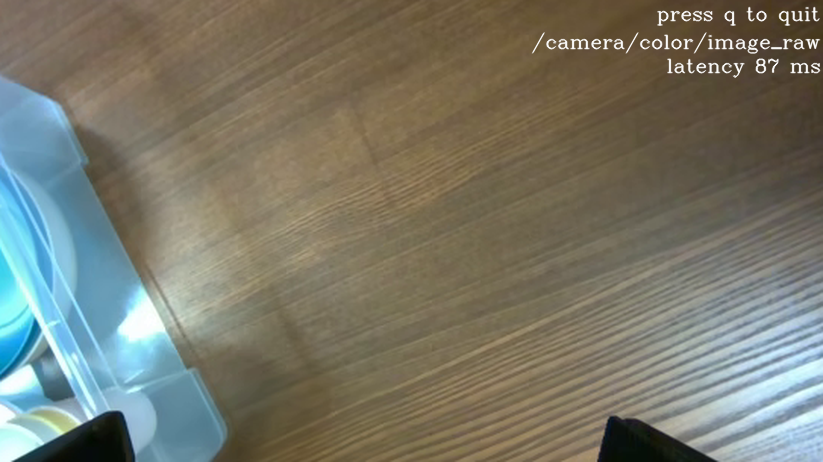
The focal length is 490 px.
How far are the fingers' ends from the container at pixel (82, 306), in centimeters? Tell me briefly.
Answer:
Approximately 30.7 cm.
